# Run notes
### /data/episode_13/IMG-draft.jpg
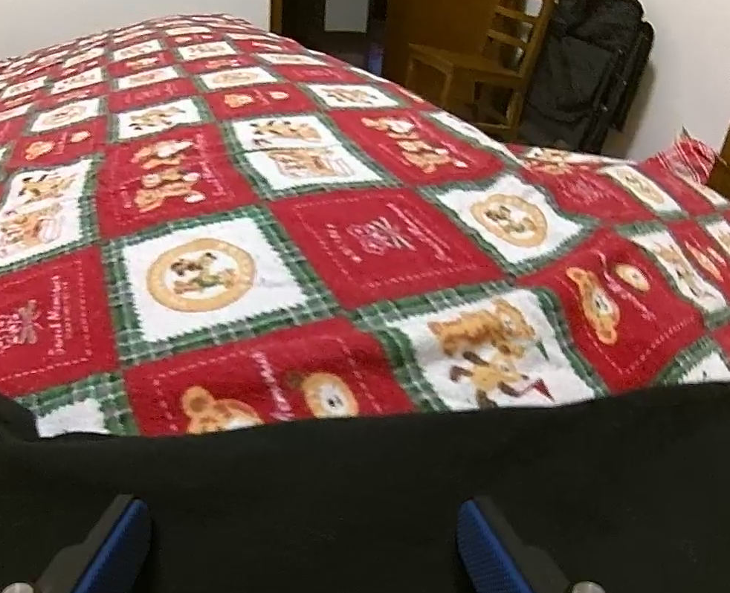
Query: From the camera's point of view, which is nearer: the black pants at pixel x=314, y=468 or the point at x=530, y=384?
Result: black pants at pixel x=314, y=468
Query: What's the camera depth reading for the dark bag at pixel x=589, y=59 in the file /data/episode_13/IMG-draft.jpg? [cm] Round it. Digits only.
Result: 140
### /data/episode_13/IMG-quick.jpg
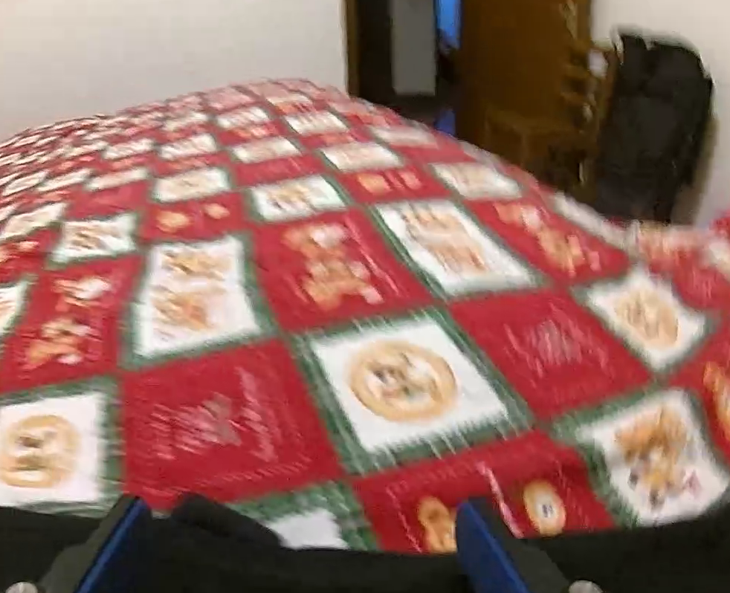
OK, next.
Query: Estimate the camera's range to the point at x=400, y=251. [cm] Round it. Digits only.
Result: 33
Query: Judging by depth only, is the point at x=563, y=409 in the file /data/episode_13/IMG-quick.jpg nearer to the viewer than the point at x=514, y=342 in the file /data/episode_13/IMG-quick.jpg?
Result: Yes
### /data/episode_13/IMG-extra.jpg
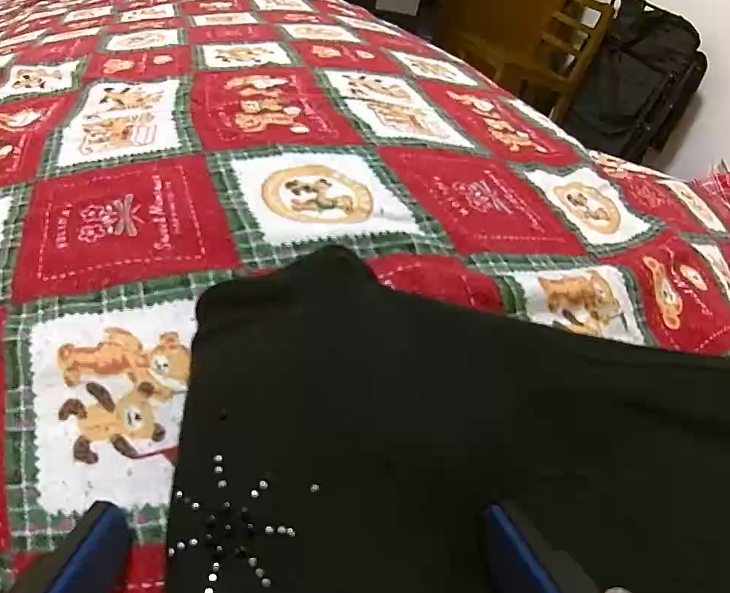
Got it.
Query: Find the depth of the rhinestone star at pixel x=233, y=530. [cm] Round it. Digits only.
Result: 9
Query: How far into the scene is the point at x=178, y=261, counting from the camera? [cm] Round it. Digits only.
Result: 17
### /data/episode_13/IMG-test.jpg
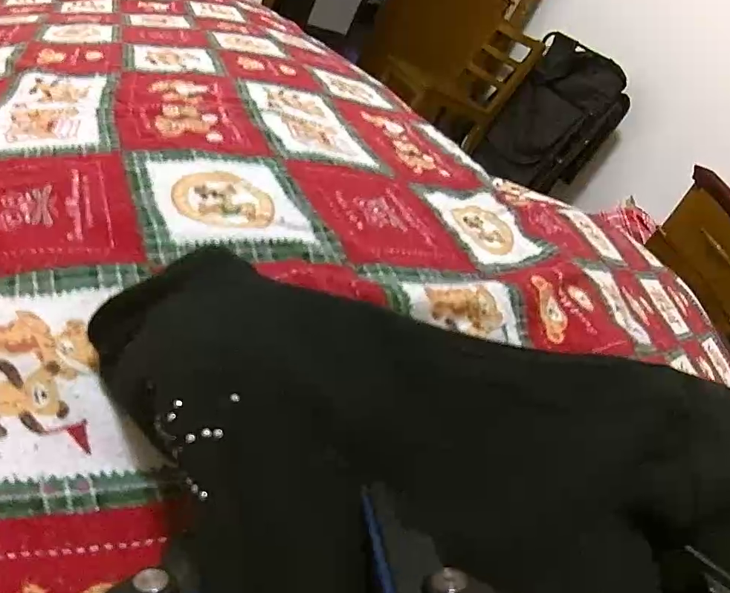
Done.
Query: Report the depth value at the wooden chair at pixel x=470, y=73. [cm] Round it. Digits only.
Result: 194
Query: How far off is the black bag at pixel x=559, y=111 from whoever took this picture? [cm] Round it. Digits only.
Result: 160
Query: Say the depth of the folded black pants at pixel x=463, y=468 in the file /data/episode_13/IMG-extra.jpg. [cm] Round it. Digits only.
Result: 11
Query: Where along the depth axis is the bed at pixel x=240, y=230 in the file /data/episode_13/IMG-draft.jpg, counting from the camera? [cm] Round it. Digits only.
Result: 24
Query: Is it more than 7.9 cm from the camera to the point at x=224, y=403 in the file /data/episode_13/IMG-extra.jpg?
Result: Yes
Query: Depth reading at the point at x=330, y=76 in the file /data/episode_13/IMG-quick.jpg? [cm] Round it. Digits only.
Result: 215
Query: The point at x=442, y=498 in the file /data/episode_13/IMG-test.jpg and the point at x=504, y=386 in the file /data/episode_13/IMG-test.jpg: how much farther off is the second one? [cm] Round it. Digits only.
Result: 3
